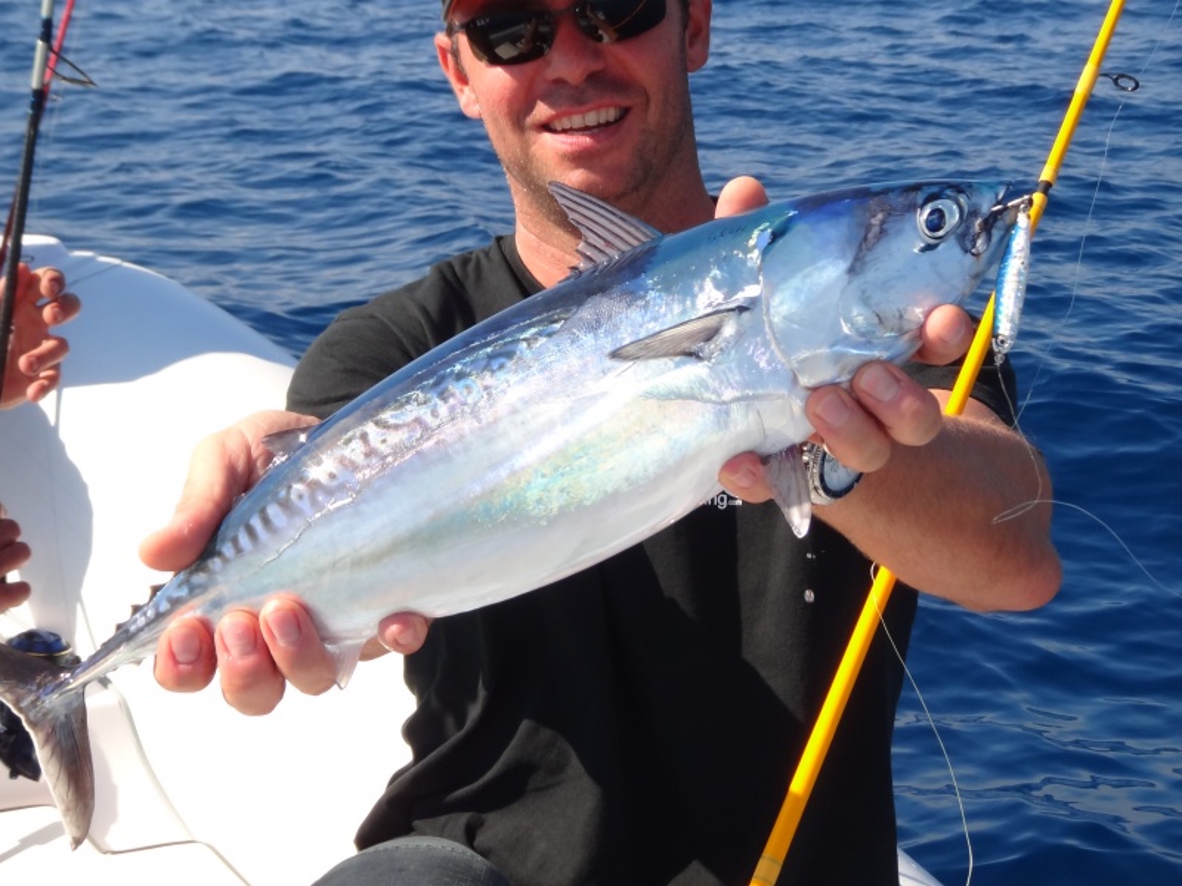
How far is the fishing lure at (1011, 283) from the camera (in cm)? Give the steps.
Endpoints: (1024, 205), (998, 363)
Physical span ≈ 23.9 cm
Span in the image = √((1024 − 998)² + (363 − 205)²) = 160 px
Focal length ≈ 1360 px
Depth = focal length × physical span / span in the image = 1360 × 23.9 / 160 = 203.1 cm
